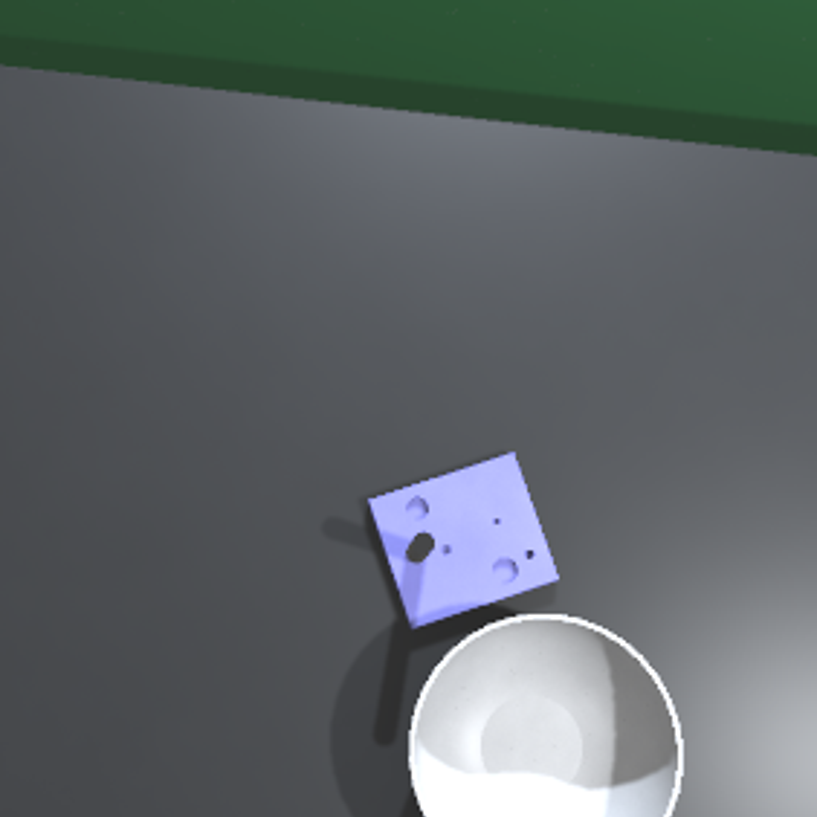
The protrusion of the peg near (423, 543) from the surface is 2.2 inches.
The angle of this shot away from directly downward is 13 degrees.
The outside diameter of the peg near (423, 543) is 0.5 inches.
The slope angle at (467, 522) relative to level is 0 degrees.
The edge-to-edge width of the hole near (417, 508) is 0.6 inches.
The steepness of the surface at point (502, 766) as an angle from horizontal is 0 degrees.
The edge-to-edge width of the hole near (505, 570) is 0.7 inches.
